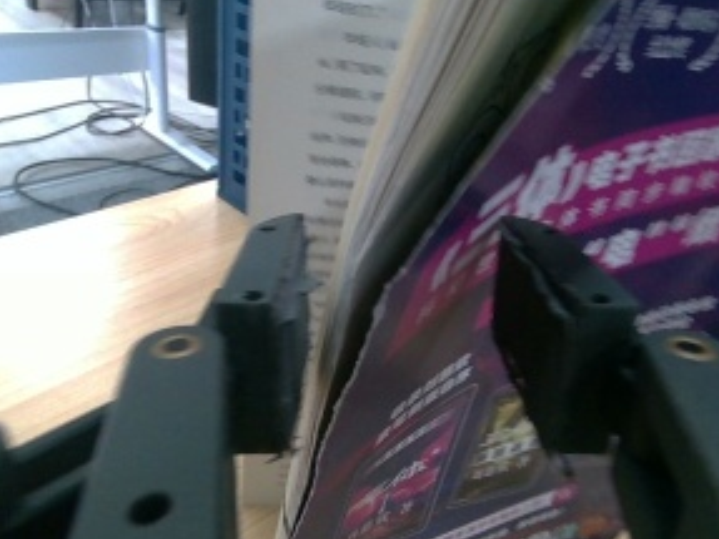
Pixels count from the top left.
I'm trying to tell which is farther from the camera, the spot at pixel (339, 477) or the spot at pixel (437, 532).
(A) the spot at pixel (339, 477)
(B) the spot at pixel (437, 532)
B
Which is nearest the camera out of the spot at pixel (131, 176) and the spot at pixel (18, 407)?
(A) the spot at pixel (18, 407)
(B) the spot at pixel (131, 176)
A
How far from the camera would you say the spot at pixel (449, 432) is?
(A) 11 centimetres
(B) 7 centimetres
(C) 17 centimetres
C
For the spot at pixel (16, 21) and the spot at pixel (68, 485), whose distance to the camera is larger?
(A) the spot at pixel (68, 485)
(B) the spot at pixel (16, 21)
B
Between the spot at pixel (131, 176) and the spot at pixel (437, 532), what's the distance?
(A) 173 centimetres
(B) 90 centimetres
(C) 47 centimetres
A
